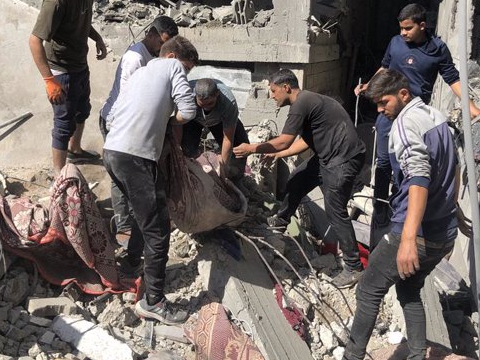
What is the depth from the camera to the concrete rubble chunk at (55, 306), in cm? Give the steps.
Edges: (26, 308), (77, 306)
Actual size parallel to the image plane ≈ 33.2 cm
Size in pixels = √((77 - 26)² + (308 - 306)²) = 51 px
Focal length ≈ 540 px
Depth = focal length × actual size / size in pixels = 540 × 33.2 / 51 = 351.5 cm
